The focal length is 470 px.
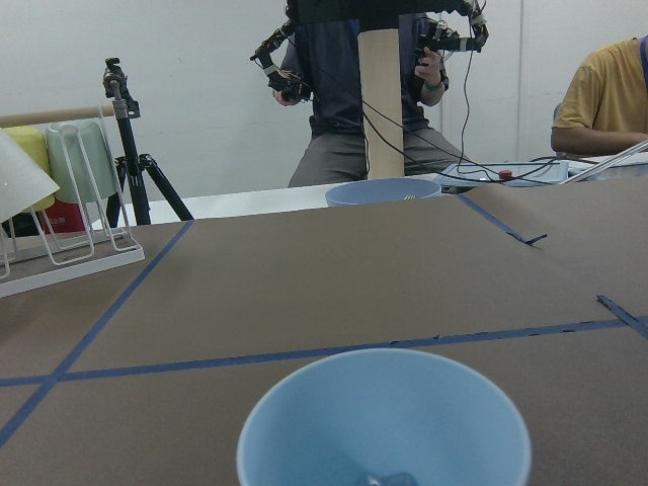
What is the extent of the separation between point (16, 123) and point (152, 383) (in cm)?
36.9

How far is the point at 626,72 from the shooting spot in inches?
62.22

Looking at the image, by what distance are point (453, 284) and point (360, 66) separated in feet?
3.095

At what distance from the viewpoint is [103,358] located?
347mm

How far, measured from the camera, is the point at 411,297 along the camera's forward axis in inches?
15.59

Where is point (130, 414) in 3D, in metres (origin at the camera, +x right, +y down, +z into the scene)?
(-0.117, 0.101, 0.282)

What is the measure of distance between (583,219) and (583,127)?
133.6 cm

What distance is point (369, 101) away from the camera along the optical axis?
1230 mm

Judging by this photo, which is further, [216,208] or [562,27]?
[562,27]

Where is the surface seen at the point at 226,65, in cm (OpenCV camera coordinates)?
(-48.7, -89.6, 233.7)

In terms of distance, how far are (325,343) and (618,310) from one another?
21.6cm

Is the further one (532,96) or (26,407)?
(532,96)

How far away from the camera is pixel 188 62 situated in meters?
2.322

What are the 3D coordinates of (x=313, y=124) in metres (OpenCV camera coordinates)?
(-0.040, -0.441, 1.707)

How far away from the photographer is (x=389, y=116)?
124.7 cm

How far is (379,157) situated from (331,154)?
284mm

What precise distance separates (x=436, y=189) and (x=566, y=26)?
215.9 cm

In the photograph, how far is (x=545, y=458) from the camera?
0.726ft

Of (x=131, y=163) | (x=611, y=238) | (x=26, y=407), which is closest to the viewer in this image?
(x=26, y=407)

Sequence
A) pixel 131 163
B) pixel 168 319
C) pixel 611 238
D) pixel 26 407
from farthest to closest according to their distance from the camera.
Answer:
pixel 131 163, pixel 611 238, pixel 168 319, pixel 26 407

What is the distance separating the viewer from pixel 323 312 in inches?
15.16

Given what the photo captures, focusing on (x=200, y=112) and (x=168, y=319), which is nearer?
(x=168, y=319)

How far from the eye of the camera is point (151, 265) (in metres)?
0.532
